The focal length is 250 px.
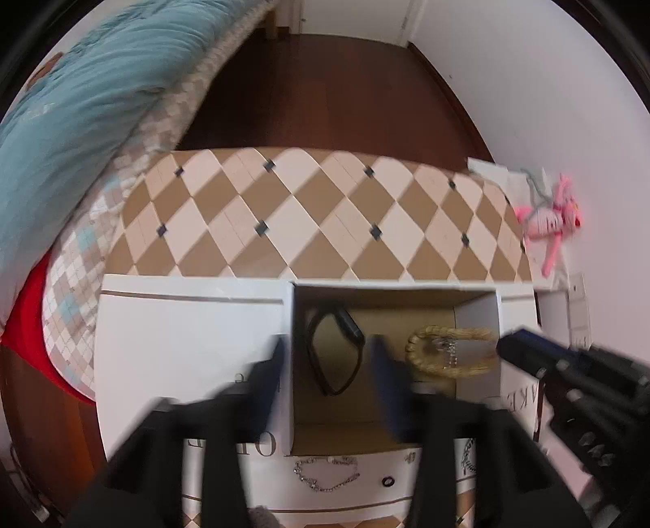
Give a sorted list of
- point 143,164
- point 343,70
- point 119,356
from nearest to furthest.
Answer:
point 119,356
point 143,164
point 343,70

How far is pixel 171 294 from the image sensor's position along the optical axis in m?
0.22

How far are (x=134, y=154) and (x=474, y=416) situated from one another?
45.8 cm

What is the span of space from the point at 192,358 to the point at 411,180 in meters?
0.32

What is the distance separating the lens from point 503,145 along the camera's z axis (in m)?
0.77

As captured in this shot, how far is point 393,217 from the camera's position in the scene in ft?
0.89

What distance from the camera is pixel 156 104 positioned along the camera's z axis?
0.911 ft

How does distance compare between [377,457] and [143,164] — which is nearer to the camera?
[377,457]

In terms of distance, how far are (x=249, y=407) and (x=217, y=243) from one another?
201mm

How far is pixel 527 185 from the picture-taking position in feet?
2.08

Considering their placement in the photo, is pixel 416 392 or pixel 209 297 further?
pixel 209 297

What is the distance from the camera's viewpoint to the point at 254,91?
0.94 meters

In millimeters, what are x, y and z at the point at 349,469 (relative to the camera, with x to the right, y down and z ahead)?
(22, 189, 189)

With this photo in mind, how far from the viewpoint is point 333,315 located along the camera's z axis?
225 mm

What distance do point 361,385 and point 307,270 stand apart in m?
0.12

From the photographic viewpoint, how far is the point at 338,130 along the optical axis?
90.5 centimetres

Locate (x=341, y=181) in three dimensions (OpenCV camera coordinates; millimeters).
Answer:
(17, -110, 276)
